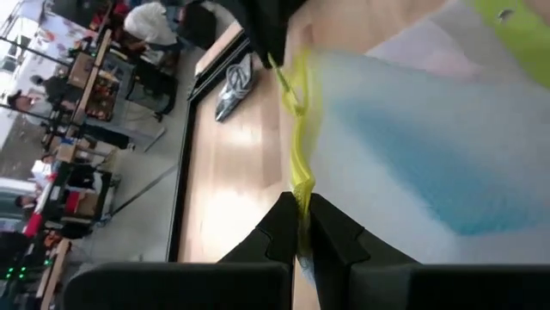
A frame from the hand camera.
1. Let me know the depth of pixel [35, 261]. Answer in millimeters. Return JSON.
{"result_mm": 2616}
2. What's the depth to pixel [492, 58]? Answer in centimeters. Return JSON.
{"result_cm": 25.0}
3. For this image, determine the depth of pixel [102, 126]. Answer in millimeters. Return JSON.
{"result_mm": 3253}
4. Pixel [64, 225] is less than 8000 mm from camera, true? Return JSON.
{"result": true}
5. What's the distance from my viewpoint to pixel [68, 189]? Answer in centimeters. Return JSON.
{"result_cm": 378.0}
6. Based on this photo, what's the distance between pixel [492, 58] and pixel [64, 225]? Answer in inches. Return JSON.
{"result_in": 185.9}
